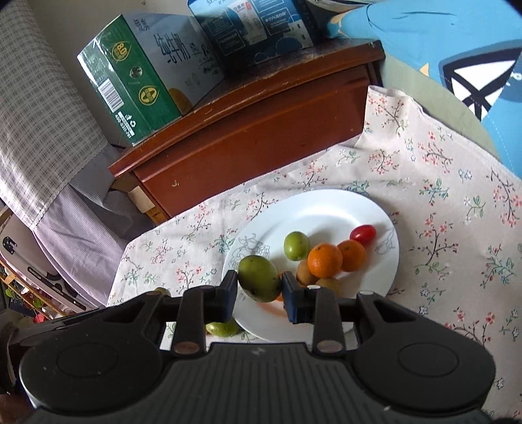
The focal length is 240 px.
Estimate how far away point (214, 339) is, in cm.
24.5
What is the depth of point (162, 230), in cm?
45.5
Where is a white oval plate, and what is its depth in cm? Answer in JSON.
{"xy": [327, 215], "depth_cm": 29.6}
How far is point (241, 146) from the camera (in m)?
0.37
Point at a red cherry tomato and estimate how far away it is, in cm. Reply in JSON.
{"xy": [363, 234], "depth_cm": 22.9}
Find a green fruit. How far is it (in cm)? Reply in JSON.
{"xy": [258, 279], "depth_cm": 13.4}
